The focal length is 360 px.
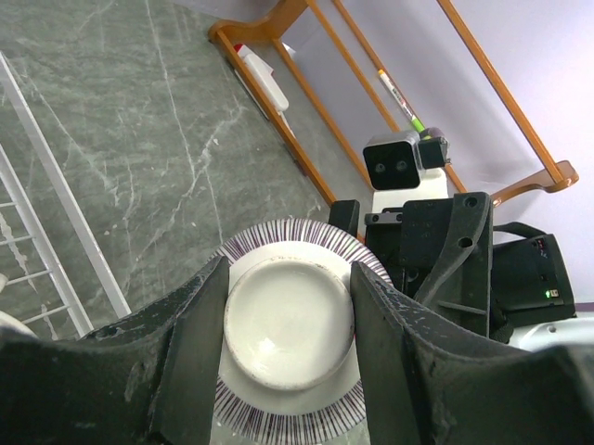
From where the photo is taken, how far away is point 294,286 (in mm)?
140

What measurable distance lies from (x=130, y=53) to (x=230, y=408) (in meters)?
0.45

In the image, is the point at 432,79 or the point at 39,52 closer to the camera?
the point at 39,52

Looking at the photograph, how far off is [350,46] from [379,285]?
0.62 m

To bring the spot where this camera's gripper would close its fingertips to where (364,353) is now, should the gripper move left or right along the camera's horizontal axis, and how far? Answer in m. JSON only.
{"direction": "right", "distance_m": 0.022}

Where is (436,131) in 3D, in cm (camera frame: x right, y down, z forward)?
(11.2, -7.5, 28.7)

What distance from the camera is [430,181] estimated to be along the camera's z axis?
11.12 inches

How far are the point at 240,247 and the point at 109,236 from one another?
0.22 meters

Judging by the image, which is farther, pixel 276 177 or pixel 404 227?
pixel 276 177

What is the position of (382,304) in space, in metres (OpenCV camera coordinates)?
(0.024, 0.022, 0.099)

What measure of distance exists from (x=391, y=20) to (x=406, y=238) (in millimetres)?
581

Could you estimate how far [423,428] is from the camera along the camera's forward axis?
0.07 metres

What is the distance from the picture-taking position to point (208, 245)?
40.0cm

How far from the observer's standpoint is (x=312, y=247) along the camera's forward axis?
157 millimetres

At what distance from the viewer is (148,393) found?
0.221 feet

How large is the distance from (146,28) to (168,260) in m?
0.34

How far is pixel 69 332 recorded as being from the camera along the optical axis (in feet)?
0.89

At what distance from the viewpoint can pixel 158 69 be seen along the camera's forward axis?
47.0cm

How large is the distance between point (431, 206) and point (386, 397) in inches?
7.17

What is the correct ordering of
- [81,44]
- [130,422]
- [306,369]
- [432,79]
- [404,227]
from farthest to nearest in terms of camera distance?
[432,79] → [81,44] → [404,227] → [306,369] → [130,422]

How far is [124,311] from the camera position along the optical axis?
7.97 inches

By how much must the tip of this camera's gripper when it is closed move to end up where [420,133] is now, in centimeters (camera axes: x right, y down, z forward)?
(9.7, -9.0, 13.6)

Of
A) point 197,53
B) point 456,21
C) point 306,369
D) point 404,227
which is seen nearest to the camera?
point 306,369

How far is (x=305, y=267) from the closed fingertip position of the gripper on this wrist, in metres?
0.009

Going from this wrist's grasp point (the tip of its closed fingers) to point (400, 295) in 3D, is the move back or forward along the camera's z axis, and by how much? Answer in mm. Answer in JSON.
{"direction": "back", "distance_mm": 44}

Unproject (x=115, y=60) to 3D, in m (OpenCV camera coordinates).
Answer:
(-0.214, -0.195, 0.426)

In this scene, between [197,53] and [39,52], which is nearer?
[39,52]
